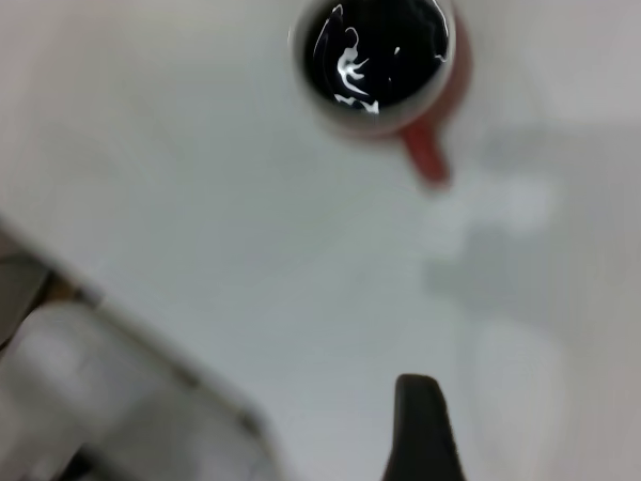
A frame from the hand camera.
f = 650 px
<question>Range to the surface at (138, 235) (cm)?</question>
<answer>46.1</answer>
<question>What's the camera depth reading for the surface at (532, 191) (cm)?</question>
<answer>40.2</answer>
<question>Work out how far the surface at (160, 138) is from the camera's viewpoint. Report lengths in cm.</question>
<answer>45.2</answer>
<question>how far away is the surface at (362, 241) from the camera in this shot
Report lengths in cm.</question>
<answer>42.7</answer>
